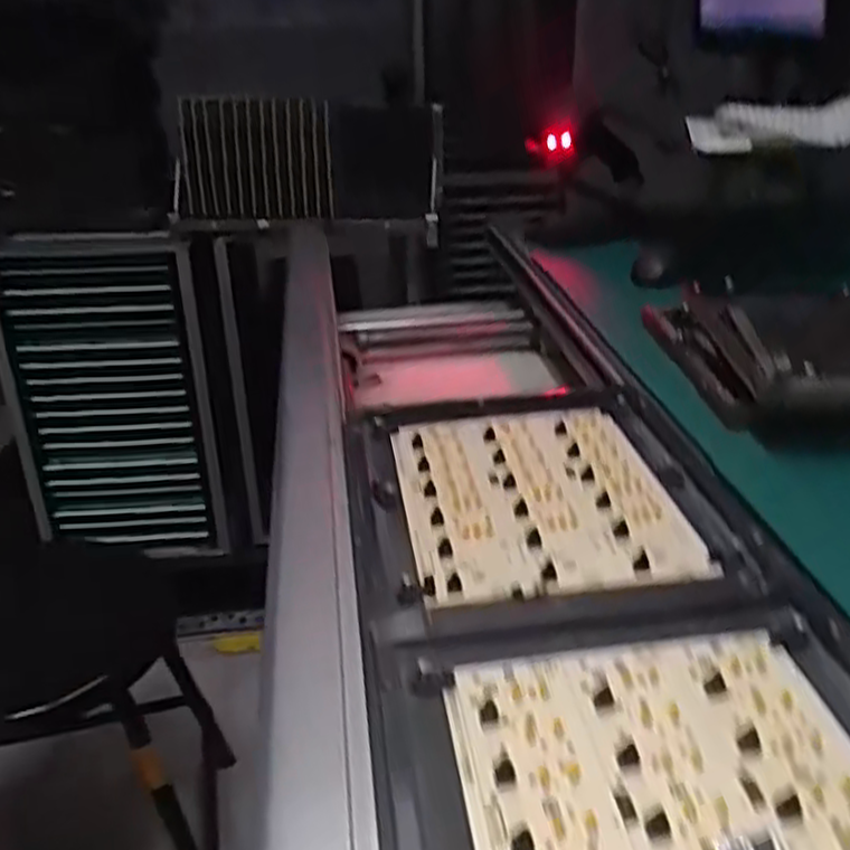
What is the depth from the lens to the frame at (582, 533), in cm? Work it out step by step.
Opposite edges: (369, 601), (754, 558)
Real span across the line of sight ≈ 25.2 cm
Apparent span = √((754 - 369)² + (601 - 558)²) = 387 px
Focal length ≈ 880 px
Distance = focal length × real span / apparent span = 880 × 25.2 / 387 = 57.3 cm
